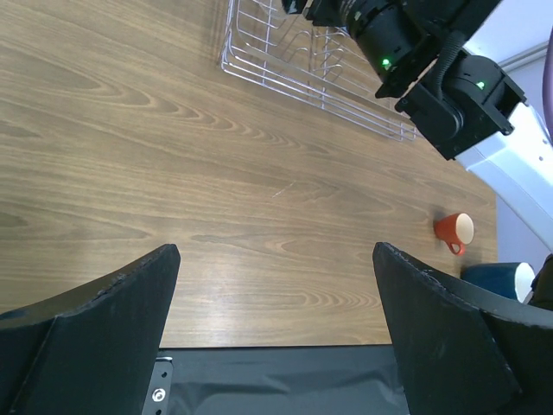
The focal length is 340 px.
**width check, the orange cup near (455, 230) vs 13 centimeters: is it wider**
Nope

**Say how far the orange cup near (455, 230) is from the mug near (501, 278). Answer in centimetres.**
My estimate is 13.0 centimeters.

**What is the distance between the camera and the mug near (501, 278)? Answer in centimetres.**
Looks like 64.9 centimeters.

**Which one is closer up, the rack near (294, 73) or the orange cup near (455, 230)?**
That would be the rack.

